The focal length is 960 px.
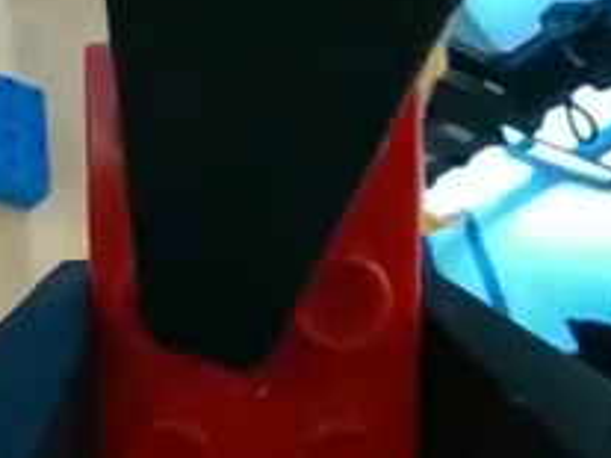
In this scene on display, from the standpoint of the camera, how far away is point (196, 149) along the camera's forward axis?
7.8 cm

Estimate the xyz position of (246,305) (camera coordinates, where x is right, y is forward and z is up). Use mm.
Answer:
(-6, 87, -7)

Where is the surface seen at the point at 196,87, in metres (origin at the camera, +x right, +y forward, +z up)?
(-0.009, 0.075, 0.011)

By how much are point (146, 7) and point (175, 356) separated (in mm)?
35

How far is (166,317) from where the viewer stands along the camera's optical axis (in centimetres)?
8.7

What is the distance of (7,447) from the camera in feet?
0.210

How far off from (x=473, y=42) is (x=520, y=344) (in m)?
0.990

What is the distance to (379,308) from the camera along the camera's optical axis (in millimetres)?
91

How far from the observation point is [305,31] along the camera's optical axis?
0.239 feet

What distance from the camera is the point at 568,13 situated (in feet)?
3.409

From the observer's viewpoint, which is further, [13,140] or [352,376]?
[13,140]

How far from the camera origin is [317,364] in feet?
0.302

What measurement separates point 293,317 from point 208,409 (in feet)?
0.040

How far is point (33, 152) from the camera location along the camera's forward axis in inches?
18.43

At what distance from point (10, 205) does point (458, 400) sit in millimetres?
409

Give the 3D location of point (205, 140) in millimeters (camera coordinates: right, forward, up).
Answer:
(-8, 78, 7)

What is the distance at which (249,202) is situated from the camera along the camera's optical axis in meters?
0.081

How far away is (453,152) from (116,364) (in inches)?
37.70
